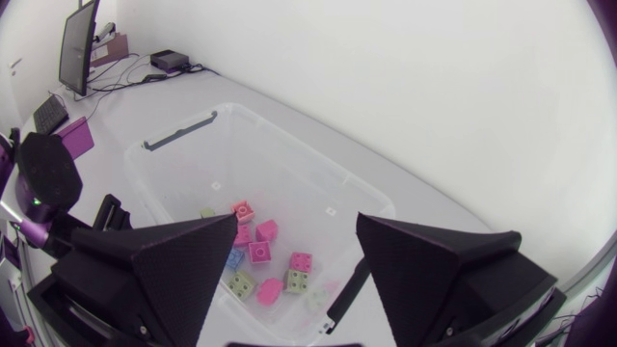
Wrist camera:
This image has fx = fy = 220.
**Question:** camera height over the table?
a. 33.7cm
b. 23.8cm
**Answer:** a

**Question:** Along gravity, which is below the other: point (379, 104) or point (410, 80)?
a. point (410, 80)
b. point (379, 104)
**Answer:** b

